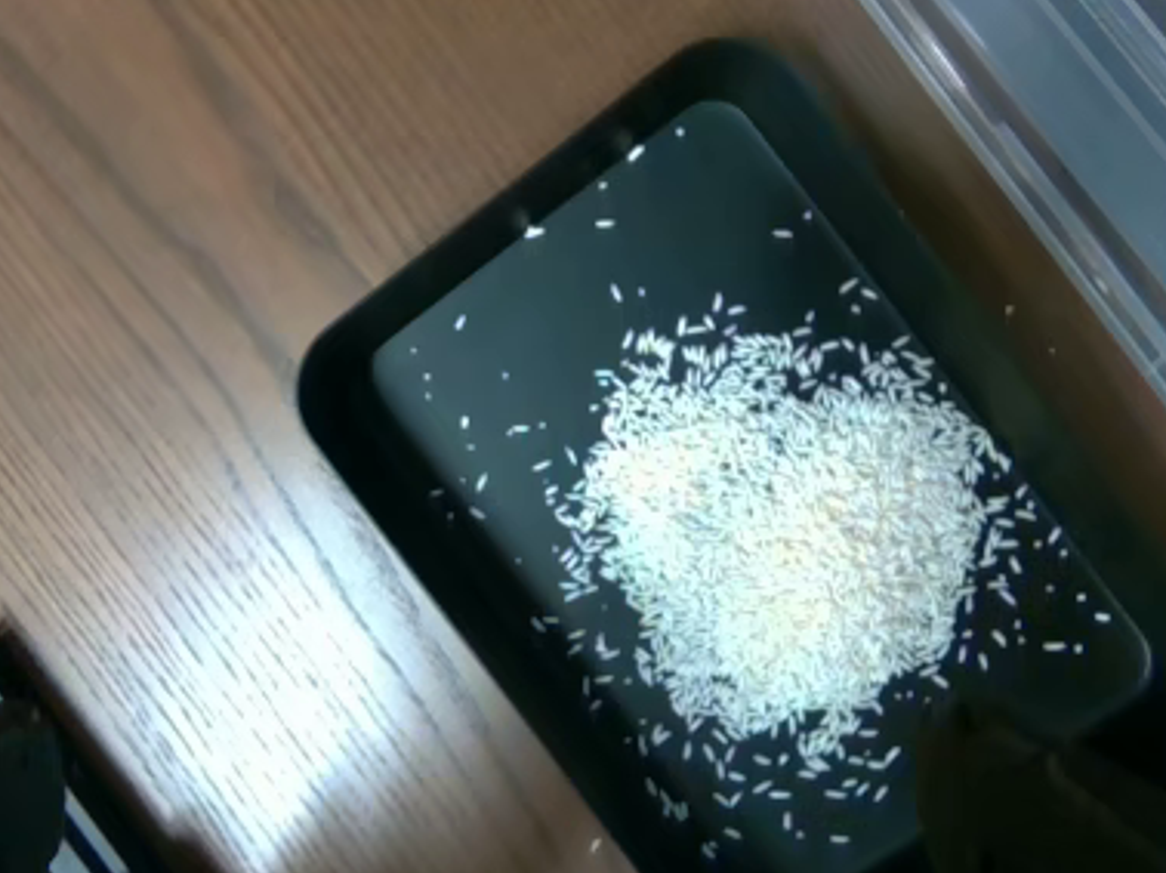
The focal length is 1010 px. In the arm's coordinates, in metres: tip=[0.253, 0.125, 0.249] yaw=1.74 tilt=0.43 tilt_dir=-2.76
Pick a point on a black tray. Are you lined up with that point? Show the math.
Black tray: pixel (707, 195)
Where the gripper would land: (546, 462)
Error right in the picture ≈ 0.054 m
Error up in the picture ≈ 0.093 m
Picture right, in the arm's axes = (cos(yaw), sin(yaw)) = (cos(1.74), sin(1.74)) = (-0.168, 0.986)
Picture up, in the arm's axes = (-sin(yaw), cos(yaw)) = (-0.986, -0.168)
Move = error right × picture right + error up × picture up = 0.054 × (-0.168, 0.986) + 0.093 × (-0.986, -0.168) = (-0.101, 0.038) m
New position = tip + move = (0.253, 0.125) + (-0.101, 0.038) = (0.152, 0.163) m
Distance to move = √((-0.101)² + 0.038²) = 0.108 m
Lined up (within 0.02 m)? 0.108 ≥ 0.02, so no
